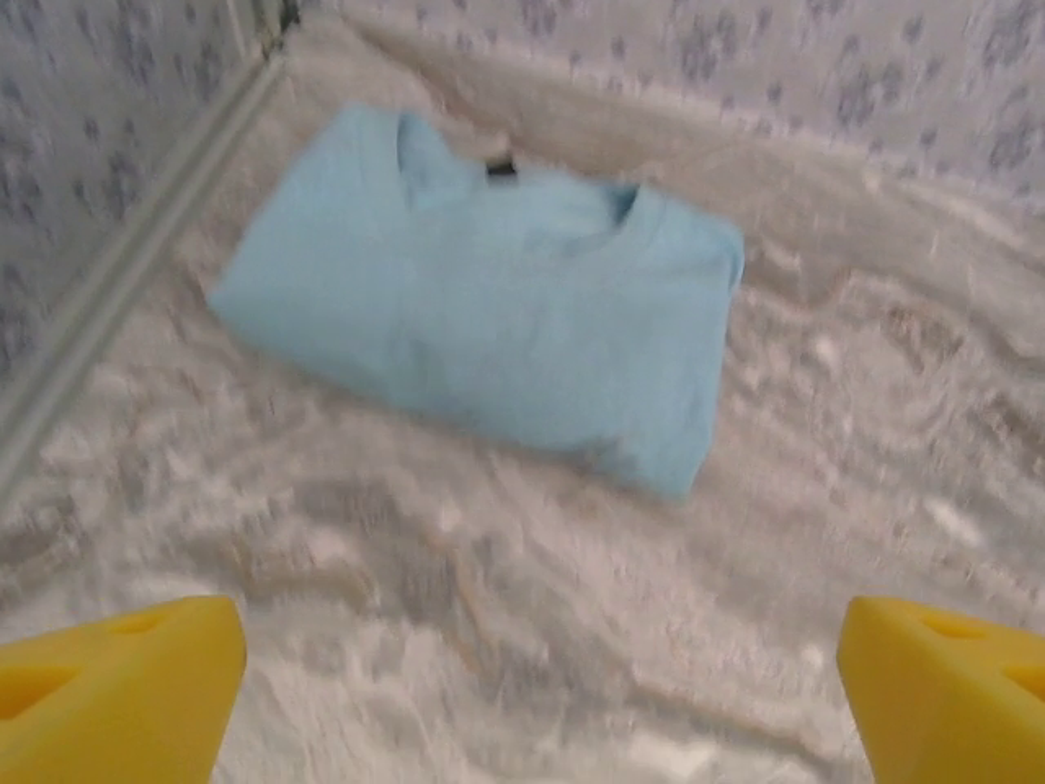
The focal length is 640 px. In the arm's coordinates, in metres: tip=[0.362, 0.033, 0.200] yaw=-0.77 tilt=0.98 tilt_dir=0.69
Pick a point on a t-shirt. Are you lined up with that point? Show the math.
T-shirt: at (490, 302)
Where the gripper would land if lowered straight down: (465, 714)
Gap right in the image ~ 0.000 m
Gap up in the image ~ 0.168 m
Image right, in the arm's axes = (cos(yaw), sin(yaw)) = (cos(-0.77), sin(-0.77)) = (0.718, -0.696)
Image up, in the arm's axes = (-sin(yaw), cos(yaw)) = (0.696, 0.718)
Move = gap right * image right + gap up * image up = 0.000 * (0.718, -0.696) + 0.168 * (0.696, 0.718) = (0.117, 0.121) m
Target = tip + move = (0.362, 0.033) + (0.117, 0.121) = (0.479, 0.154) m
Distance to move = sqrt(0.117**2 + 0.121**2) = 0.168 m
Lined up (within 0.02 m)? 0.168 >= 0.02, so no
